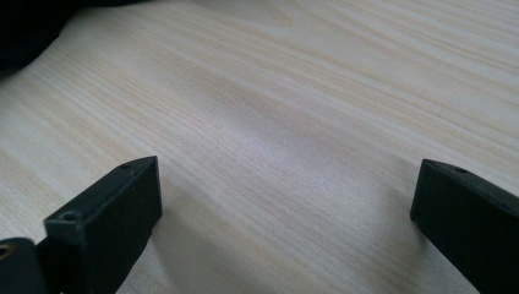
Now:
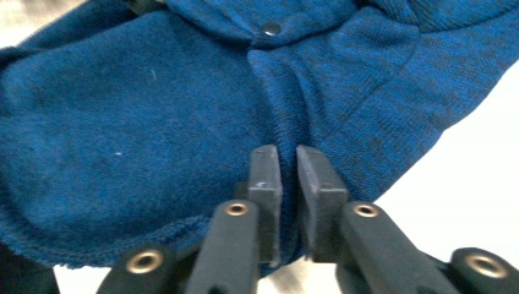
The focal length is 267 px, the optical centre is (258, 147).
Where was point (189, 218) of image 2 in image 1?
out of view
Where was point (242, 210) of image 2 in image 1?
moved
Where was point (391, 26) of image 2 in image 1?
out of view
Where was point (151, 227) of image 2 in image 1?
out of view
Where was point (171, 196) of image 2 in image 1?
out of view
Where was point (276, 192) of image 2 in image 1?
moved
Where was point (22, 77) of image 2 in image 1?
out of view
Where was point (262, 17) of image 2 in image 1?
out of view
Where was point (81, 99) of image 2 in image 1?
out of view
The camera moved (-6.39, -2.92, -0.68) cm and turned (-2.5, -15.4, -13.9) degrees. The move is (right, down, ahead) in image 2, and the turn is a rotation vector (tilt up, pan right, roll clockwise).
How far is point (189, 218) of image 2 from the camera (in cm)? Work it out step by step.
Match in image 1: out of view, so can't triangulate
Estimated depth ≈ 10.2 cm
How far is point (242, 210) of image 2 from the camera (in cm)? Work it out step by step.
Match in image 1: it moved, so can't triangulate
Estimated depth ≈ 7.0 cm
